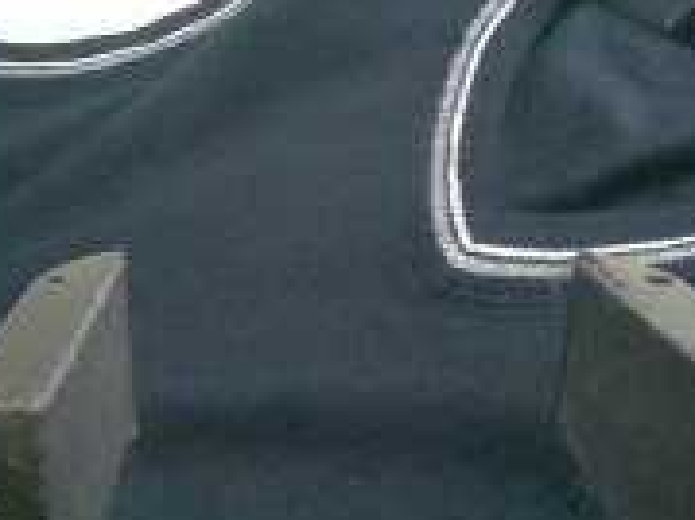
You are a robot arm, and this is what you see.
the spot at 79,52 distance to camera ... 12.1 in
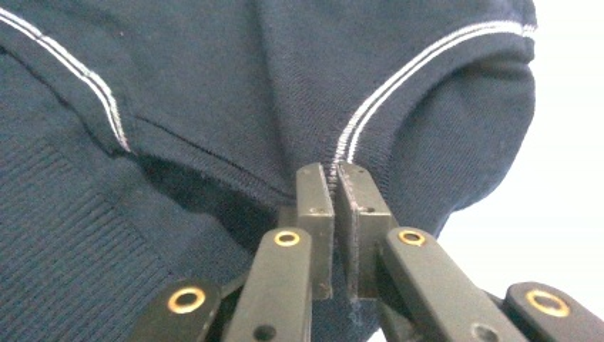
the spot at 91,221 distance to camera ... 5.1 in
